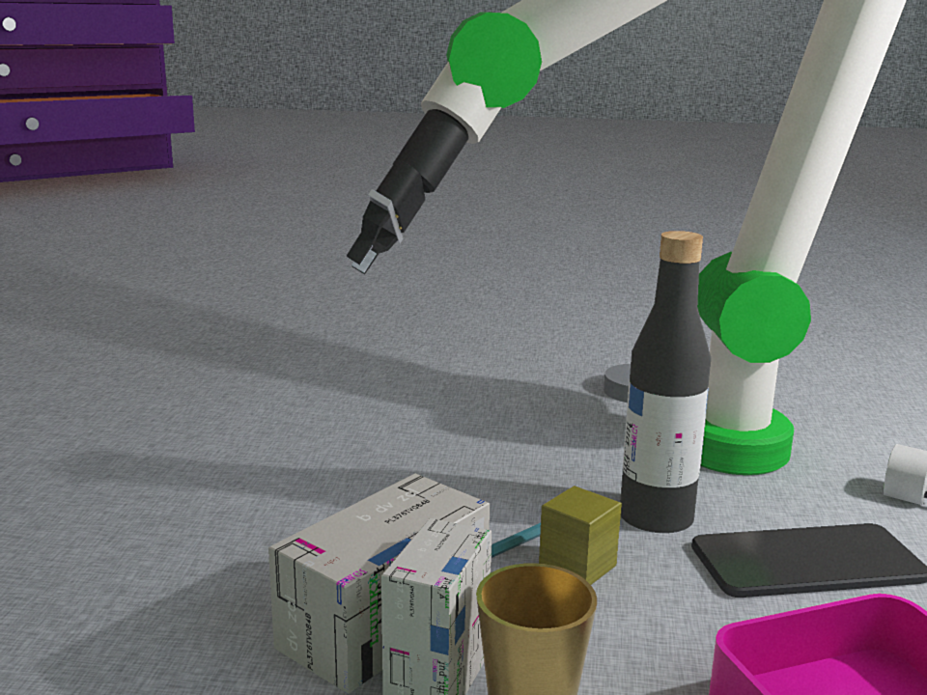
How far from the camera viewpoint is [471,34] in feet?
2.676

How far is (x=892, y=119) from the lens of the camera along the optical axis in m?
3.493

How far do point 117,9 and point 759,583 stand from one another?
6.395 ft

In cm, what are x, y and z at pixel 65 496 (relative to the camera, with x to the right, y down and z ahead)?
(-32.9, 12.3, 80.8)

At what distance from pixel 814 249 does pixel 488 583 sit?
4.323ft

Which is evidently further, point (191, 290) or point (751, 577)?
point (191, 290)

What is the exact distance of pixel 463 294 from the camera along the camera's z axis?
54.73 inches

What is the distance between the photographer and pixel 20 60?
2126 millimetres

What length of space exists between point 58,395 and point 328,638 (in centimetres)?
56.5

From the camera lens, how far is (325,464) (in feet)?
2.860

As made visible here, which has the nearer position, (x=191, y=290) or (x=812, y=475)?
(x=812, y=475)

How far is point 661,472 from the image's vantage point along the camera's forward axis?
2.462 feet

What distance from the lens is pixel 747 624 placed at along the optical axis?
58.4 cm

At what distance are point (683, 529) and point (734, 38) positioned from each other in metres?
3.078

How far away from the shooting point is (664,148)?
288.8 cm

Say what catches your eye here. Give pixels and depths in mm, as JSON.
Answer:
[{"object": "block", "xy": [580, 533], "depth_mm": 680}]

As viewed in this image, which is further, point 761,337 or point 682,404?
point 761,337

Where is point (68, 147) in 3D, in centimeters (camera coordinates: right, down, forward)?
(-90.2, -45.7, 223.4)
